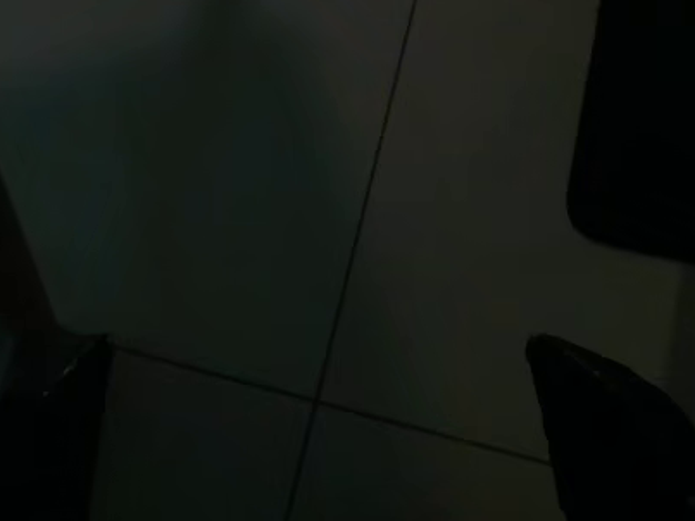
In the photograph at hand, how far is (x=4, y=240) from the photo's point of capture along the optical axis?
402 millimetres

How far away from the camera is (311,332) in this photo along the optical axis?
0.673 meters

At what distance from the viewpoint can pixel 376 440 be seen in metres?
0.658

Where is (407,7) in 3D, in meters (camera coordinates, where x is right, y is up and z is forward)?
(0.065, 0.278, 0.775)

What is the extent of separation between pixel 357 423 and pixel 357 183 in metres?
0.240

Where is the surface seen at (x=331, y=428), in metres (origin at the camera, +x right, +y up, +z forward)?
(-0.016, -0.161, 0.657)

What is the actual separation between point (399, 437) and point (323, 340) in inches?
4.57

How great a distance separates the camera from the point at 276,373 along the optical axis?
66.1cm

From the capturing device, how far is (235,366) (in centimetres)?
65.8

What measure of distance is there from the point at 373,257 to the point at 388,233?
3.0cm

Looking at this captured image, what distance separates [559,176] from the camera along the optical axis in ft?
2.399

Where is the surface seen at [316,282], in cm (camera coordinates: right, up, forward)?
(-3.2, -2.2, 68.5)

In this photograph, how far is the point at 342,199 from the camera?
70.8 cm

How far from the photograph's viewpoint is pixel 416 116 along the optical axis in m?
0.737

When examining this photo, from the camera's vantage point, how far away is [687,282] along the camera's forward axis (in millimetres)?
714
